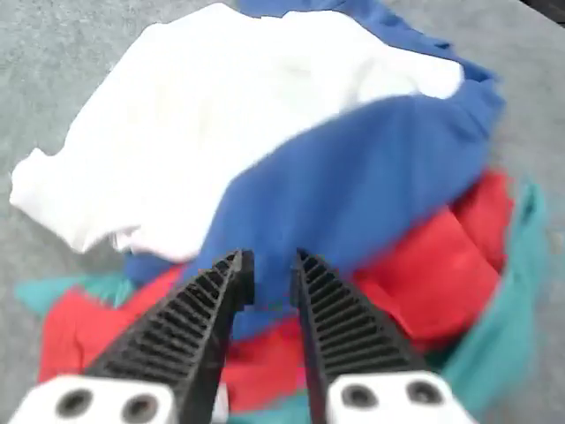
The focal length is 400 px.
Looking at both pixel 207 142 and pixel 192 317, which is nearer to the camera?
pixel 192 317

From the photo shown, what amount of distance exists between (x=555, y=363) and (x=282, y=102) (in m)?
0.227

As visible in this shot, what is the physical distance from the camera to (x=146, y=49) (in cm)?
27.0

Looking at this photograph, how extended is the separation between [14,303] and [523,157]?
327 mm

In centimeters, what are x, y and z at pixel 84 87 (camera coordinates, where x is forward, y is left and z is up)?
(27.0, 12.9, 8.0)

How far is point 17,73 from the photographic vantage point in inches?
10.60

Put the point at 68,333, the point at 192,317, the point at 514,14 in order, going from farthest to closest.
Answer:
the point at 514,14
the point at 68,333
the point at 192,317

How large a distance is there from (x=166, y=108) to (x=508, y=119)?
226 millimetres

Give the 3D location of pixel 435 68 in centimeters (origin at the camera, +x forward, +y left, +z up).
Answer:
(27.2, -10.7, 9.3)

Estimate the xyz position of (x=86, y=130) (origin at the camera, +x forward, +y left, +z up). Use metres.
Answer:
(0.256, 0.121, 0.049)

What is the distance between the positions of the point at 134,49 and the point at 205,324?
0.235m

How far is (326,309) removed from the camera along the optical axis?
0.101m

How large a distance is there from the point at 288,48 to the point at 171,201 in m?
0.130

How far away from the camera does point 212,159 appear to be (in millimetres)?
251

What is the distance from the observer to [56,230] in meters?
0.243

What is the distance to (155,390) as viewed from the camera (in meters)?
0.072

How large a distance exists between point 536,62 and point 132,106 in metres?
0.277

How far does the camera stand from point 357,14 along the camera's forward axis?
0.292 m

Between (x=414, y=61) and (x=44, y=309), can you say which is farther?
(x=414, y=61)

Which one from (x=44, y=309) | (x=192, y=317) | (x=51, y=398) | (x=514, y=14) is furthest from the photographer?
(x=514, y=14)

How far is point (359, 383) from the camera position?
0.246 ft

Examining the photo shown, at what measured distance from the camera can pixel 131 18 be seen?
0.287 metres

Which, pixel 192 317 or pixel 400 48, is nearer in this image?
pixel 192 317
